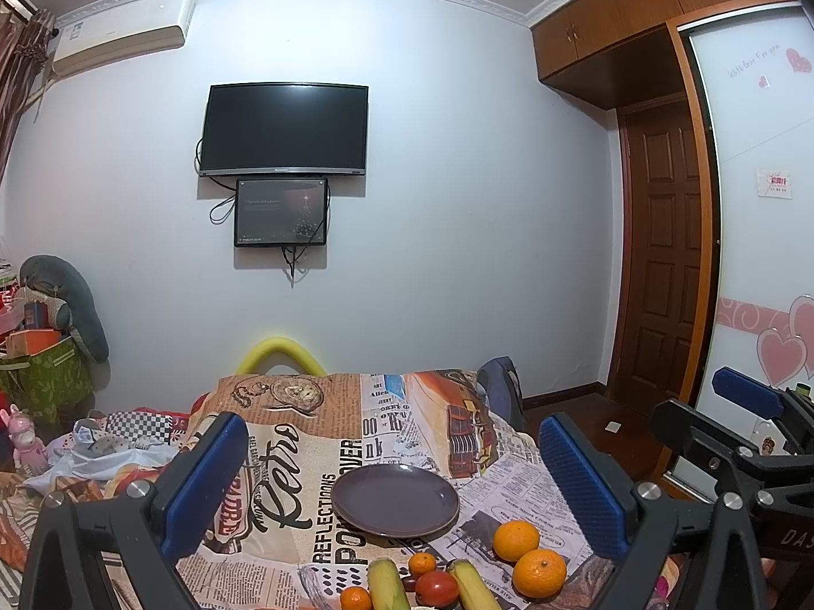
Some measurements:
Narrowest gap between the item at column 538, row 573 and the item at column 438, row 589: 0.074 m
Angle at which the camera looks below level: 9 deg
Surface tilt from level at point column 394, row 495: 0 deg
